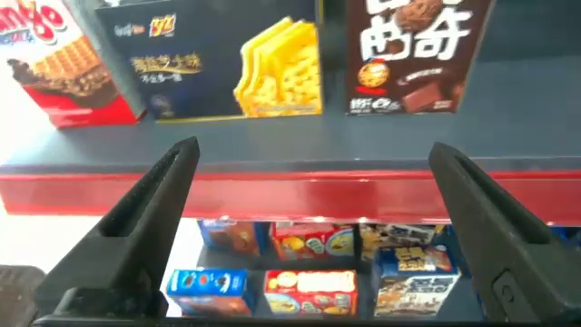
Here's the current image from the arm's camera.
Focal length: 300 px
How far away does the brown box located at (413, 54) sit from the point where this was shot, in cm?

20.9

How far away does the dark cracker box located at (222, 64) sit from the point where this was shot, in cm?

23.3

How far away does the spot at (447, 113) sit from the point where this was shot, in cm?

24.5

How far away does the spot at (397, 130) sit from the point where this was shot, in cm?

23.8

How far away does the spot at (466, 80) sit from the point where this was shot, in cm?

22.2

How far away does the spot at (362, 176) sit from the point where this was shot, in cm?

21.8

